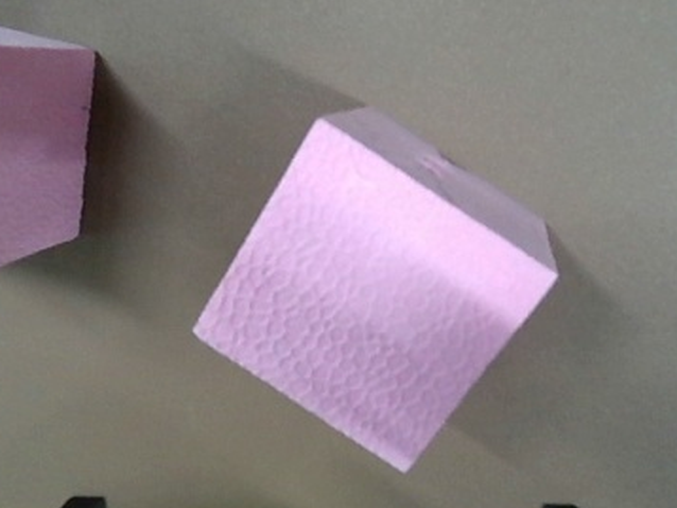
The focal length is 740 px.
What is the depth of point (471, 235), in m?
0.152
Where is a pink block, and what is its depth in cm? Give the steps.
Location: (384, 276)
Opposite edges: (265, 209), (492, 359)
Size in the image = √((492 - 265)² + (359 - 209)²) = 272 px
Physical size ≈ 5.9 cm
Distance from the camera = focal length × physical size / size in the image = 740 × 5.9 / 272 = 16.1 cm
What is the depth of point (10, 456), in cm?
26.6
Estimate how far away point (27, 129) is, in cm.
19.6
